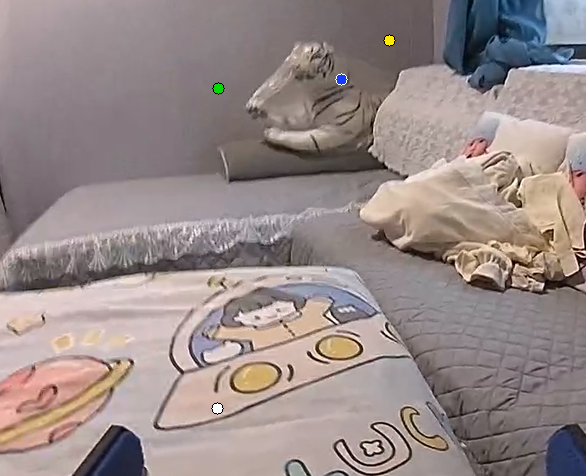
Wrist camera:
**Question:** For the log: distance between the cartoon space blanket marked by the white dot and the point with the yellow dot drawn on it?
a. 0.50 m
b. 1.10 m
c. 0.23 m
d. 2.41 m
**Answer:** d

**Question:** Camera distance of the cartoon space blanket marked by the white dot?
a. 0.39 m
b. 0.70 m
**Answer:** a

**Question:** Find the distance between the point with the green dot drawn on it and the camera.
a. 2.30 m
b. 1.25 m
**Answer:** a

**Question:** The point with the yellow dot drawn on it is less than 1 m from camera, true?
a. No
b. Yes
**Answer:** a

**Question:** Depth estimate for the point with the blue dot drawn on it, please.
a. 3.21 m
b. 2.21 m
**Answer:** b

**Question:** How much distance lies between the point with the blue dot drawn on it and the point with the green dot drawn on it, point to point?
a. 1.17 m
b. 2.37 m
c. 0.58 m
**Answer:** c

